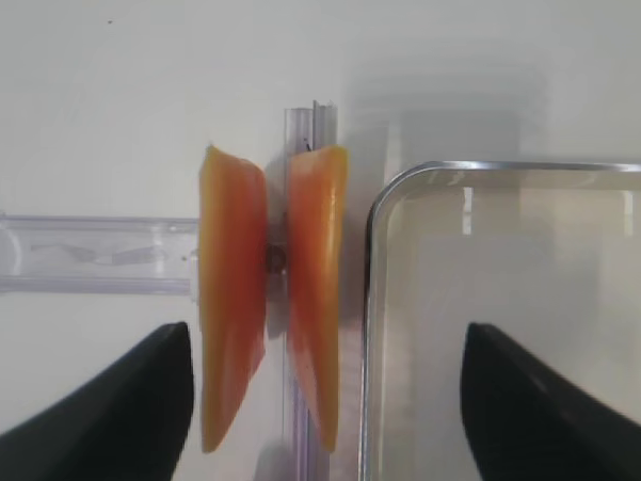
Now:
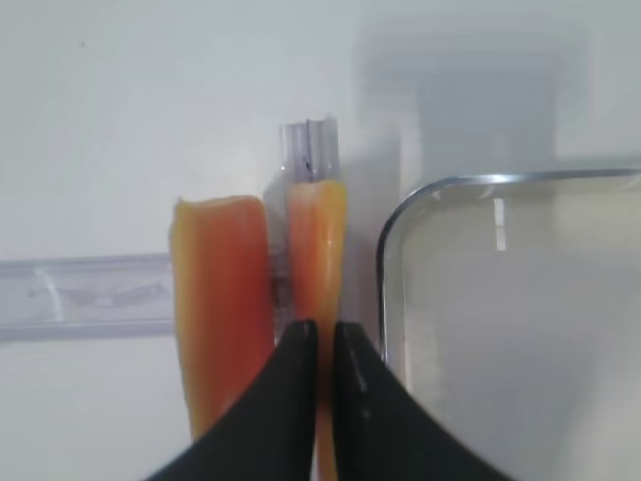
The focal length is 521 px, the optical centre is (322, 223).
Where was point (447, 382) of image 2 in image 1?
[417, 351]
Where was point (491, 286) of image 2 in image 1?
[461, 265]
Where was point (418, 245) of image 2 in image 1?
[400, 225]
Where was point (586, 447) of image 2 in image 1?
hidden
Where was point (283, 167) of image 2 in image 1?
[284, 147]
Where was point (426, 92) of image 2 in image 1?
[416, 87]
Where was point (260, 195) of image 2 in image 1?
[263, 169]
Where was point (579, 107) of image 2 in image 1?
[546, 111]
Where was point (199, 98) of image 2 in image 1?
[213, 76]
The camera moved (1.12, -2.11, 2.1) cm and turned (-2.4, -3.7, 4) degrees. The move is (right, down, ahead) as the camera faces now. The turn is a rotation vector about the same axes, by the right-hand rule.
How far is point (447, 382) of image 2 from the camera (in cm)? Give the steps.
Match in image 1: (417, 351)
Lens distortion: small
Without the rotation = (417, 351) rotated by (2.4, 3.7, -4) degrees = (459, 322)
Disparity in y = 322 - 382 = -60 px
Pixels from centre = 322 - 223 = 99 px
Depth = (focal length * move down - pixels from centre * move ahead) / disparity = (521 * (-2.11) - 99 * 2.1) / (-60) = (-1099.31 - 207.9) / (-60) = -1307.21 / (-60) = 21.8 cm
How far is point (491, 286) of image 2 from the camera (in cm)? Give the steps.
Match in image 1: (461, 265)
Lens distortion: small
Without the rotation = (461, 265) rotated by (2.4, 3.7, -4) degrees = (499, 233)
Disparity in y = 233 - 286 = -53 px
Pixels from centre = 233 - 223 = 10 px
Depth = (focal length * move down - pixels from centre * move ahead) / disparity = (521 * (-2.11) - 10 * 2.1) / (-53) = (-1099.31 - 21) / (-53) = -1120.31 / (-53) = 21.1 cm
